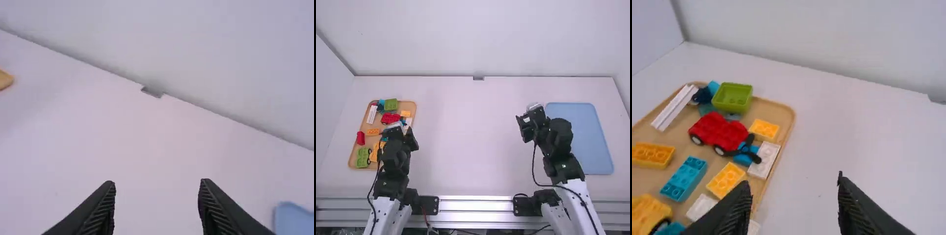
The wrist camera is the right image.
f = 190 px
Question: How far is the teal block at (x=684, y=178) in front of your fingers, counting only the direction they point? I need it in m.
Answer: 0.136 metres

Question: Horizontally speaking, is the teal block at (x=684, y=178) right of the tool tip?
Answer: no

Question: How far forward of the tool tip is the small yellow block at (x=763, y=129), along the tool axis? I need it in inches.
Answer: 9.1 inches

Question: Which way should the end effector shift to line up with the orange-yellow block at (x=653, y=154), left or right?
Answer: left

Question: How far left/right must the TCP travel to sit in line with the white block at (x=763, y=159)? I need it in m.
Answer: 0.049 metres to the left

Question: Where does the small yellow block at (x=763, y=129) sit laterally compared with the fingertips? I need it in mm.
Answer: 53 millimetres to the left

